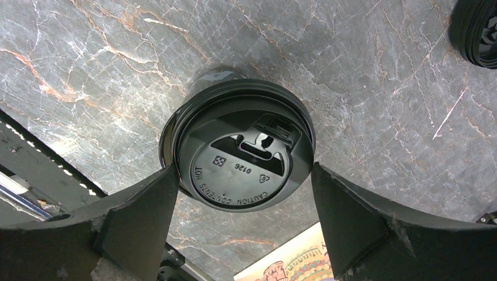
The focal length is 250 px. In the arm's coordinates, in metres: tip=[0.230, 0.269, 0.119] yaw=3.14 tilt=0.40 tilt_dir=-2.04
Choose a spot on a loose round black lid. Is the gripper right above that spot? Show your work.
Loose round black lid: pixel (475, 32)
Spot straight below the gripper: (244, 169)
Gap right in the image ≈ 0.215 m
Gap up in the image ≈ 0.060 m
Image right, in the arm's axes = (cos(yaw), sin(yaw)) = (cos(3.14), sin(3.14)) = (-1.000, 0.002)
Image up, in the arm's axes = (-sin(yaw), cos(yaw)) = (-0.002, -1.000)
Move = gap right × image right + gap up × image up = 0.215 × (-1.000, 0.002) + 0.060 × (-0.002, -1.000) = (-0.215, -0.060) m
Target = tip + move = (0.230, 0.269) + (-0.215, -0.060) = (0.015, 0.209) m
Length of the move = √((-0.215)² + (-0.060)²) = 0.223 m
Lined up (within 0.02 m)? 0.223 ≥ 0.02, so no
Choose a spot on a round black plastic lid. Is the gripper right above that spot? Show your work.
Round black plastic lid: pixel (238, 151)
Spot straight below the gripper: (244, 169)
Gap right in the image ≈ -0.004 m
Gap up in the image ≈ 0.013 m
Image right, in the arm's axes = (cos(yaw), sin(yaw)) = (cos(3.14), sin(3.14)) = (-1.000, 0.002)
Image up, in the arm's axes = (-sin(yaw), cos(yaw)) = (-0.002, -1.000)
Move = gap right × image right + gap up × image up = -0.004 × (-1.000, 0.002) + 0.013 × (-0.002, -1.000) = (0.004, -0.013) m
Target = tip + move = (0.230, 0.269) + (0.004, -0.013) = (0.234, 0.256) m
Length of the move = √(0.004² + (-0.013)²) = 0.014 m
Lined up (within 0.02 m)? 0.014 < 0.02, so yes
